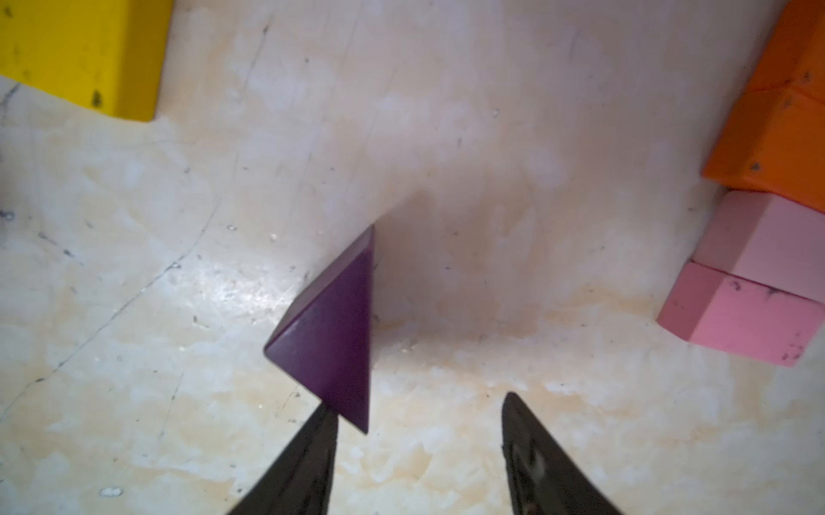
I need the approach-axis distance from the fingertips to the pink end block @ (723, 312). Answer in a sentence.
The along-axis distance from the fingertips to the pink end block @ (723, 312) works out to 3.4 centimeters.
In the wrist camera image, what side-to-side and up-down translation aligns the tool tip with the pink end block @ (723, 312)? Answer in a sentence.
To aim the arm at the pink end block @ (723, 312), jog it 12.6 centimeters right and 1.6 centimeters up.
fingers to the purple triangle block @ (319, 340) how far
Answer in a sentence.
Measured from the fingertips, the purple triangle block @ (319, 340) is 4.1 centimeters away.
